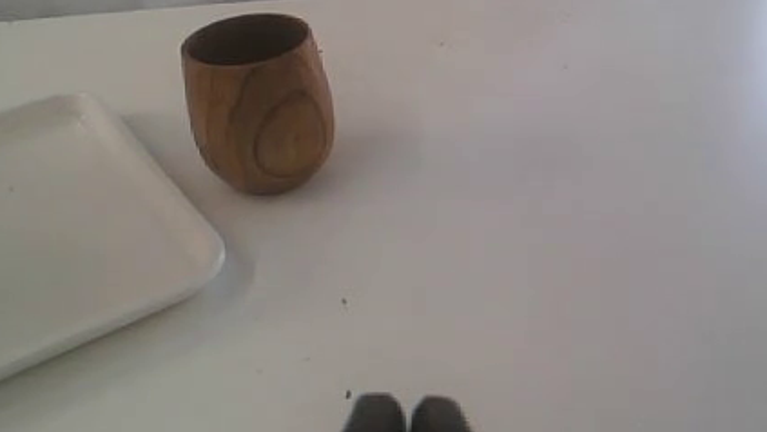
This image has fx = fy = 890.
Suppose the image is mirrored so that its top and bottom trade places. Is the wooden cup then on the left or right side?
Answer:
left
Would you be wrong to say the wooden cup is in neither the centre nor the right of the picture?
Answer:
no
